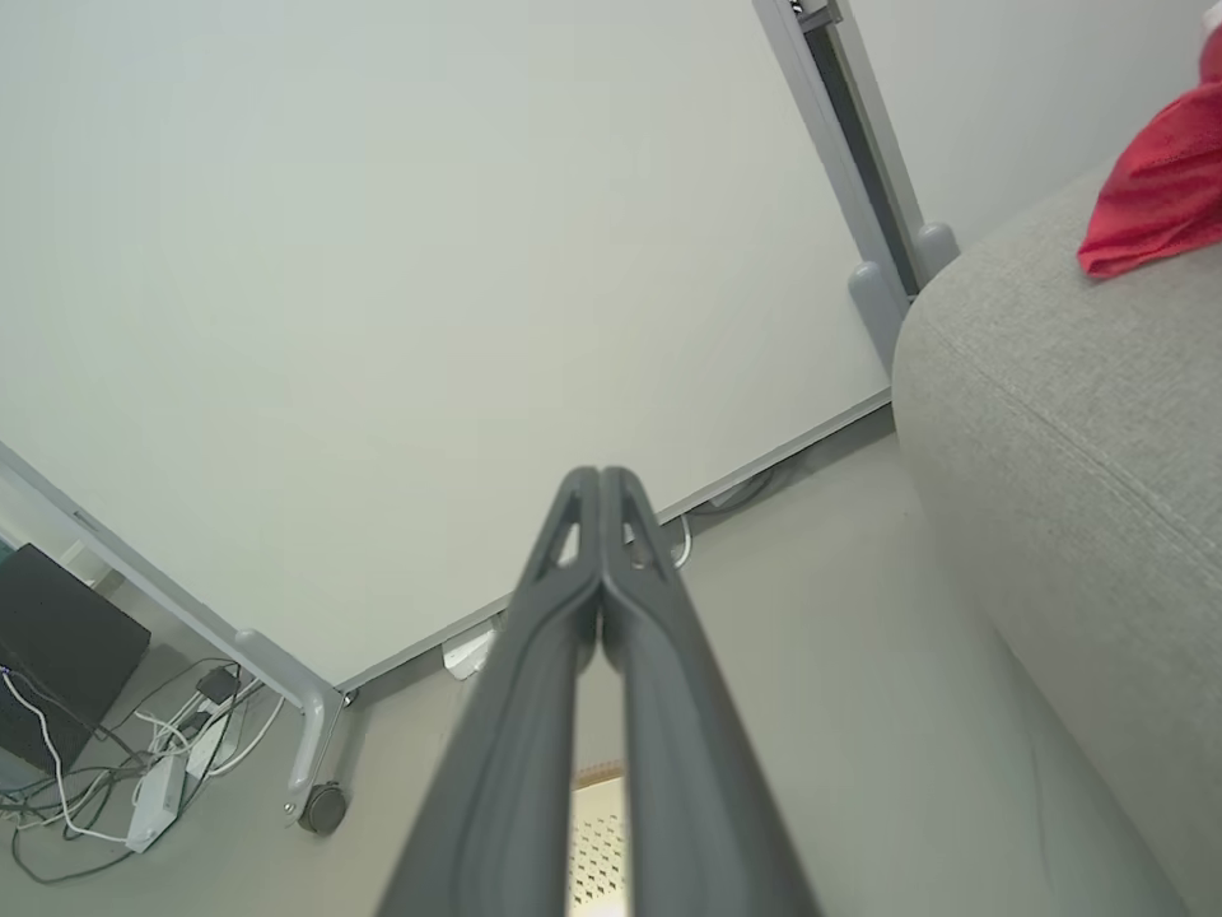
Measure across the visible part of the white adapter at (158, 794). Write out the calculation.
Real size ≈ 17.6 cm
Edge pixels: (148, 846), (167, 756)
Size in pixels = √((167 - 148)² + (846 - 756)²) = 92 px
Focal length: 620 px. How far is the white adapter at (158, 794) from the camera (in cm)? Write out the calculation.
Depth = focal length · real size / size in pixels = 620 · 17.6 / 92 = 118.6 cm
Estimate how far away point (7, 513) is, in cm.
198.8
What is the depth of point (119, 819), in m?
1.21
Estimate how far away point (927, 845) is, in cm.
46.7
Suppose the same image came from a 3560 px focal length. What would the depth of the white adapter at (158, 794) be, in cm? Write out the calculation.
Depth = focal length · real size / size in pixels = 3560 · 17.6 / 92 = 681.0 cm
